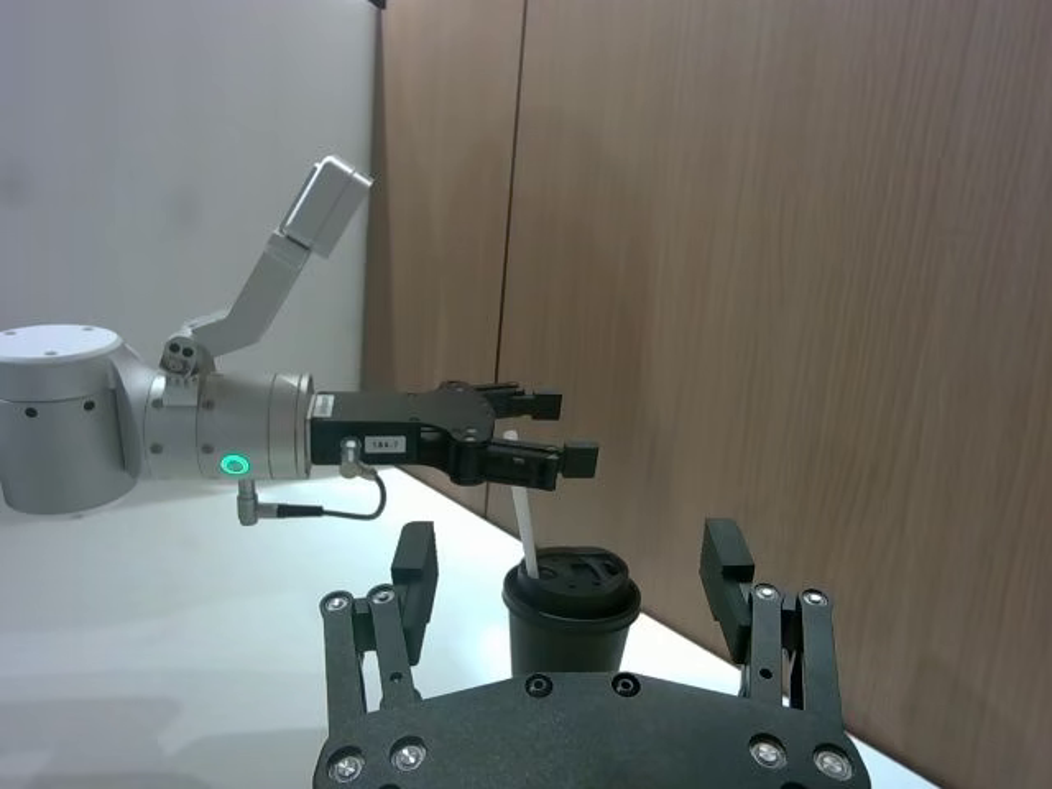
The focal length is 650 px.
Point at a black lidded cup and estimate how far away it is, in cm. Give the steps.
Pixel: (571, 617)
Edges: (507, 609), (640, 602)
Apparent size = √((640 - 507)² + (609 - 602)²) = 133 px
Physical size ≈ 8.4 cm
Distance from the camera = focal length · physical size / apparent size = 650 · 8.4 / 133 = 41.1 cm
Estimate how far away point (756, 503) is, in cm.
49.7
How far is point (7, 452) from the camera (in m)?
0.295
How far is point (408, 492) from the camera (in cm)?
85.2
